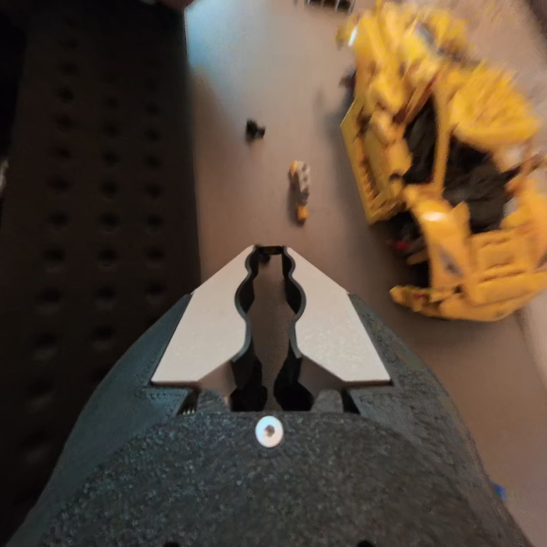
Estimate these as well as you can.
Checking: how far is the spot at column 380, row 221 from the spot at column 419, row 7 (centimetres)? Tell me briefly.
About 29.0 cm, straight-line.

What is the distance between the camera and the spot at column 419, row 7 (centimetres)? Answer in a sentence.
I'd estimate 27.1 cm.

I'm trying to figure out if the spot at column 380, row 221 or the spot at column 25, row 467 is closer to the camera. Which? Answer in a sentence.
The spot at column 25, row 467 is the nearer one.

